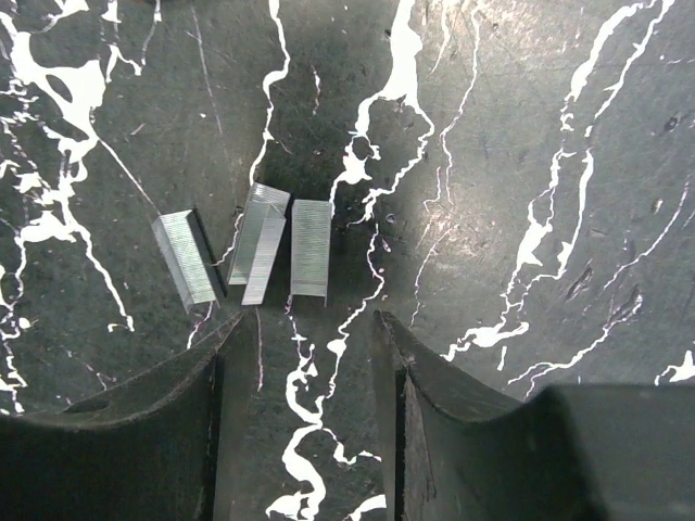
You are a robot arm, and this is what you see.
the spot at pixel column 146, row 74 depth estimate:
5.5 inches
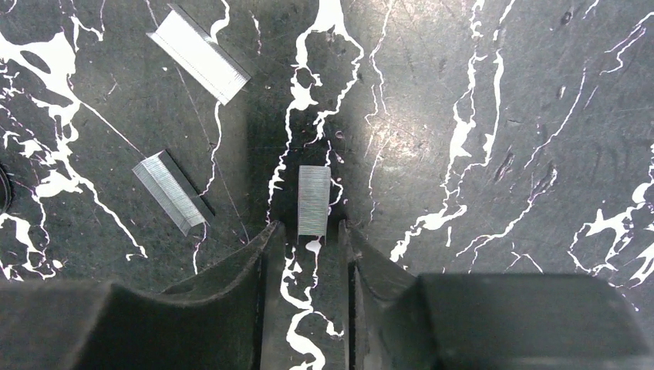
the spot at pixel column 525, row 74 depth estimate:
4.9 inches
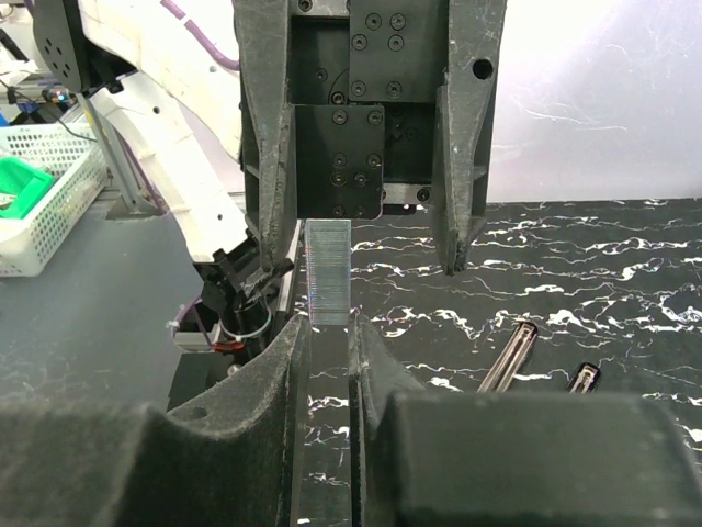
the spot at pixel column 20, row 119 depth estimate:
46.6 inches
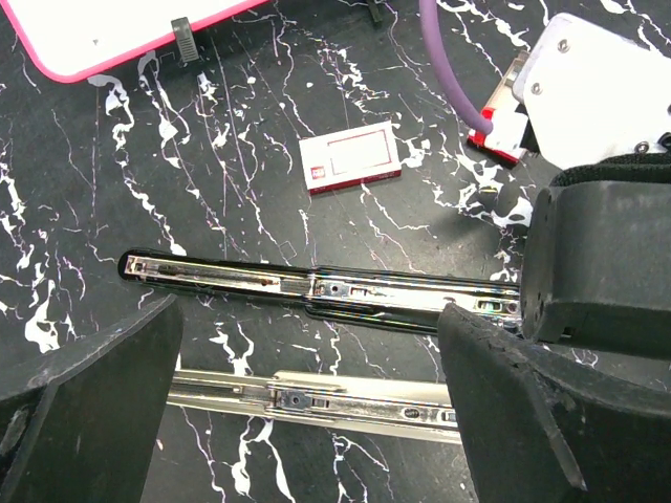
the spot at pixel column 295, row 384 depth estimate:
11.3 inches
